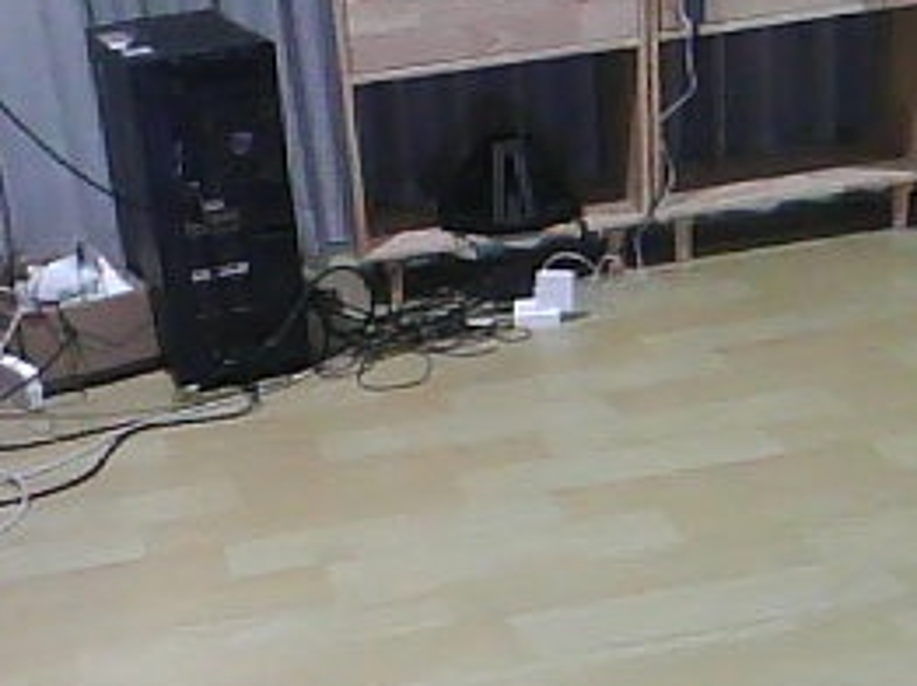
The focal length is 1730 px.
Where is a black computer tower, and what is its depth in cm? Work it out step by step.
Location: (190, 82)
Edges: (176, 17), (235, 383)
Size in the image = sqrt((235 - 176)^2 + (383 - 17)^2) = 371 px
Real size ≈ 66.1 cm
Distance = focal length * real size / size in the image = 1730 * 66.1 / 371 = 308.2 cm
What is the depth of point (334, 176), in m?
3.695
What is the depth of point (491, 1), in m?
3.204
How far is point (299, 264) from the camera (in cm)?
305.6
